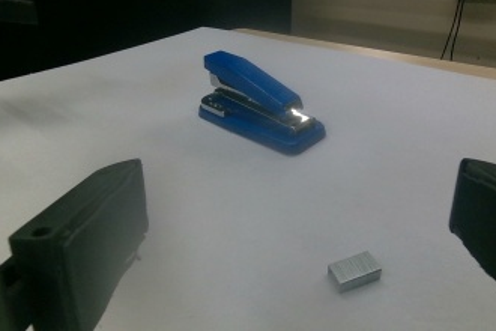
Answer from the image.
Question: Does a 20 millimeters opening suffice to grasp the blue stapler across its width? (yes/no)
Answer: no

Question: How far does the blue stapler lie from the point of view of this shot?
Answer: ~300 millimeters

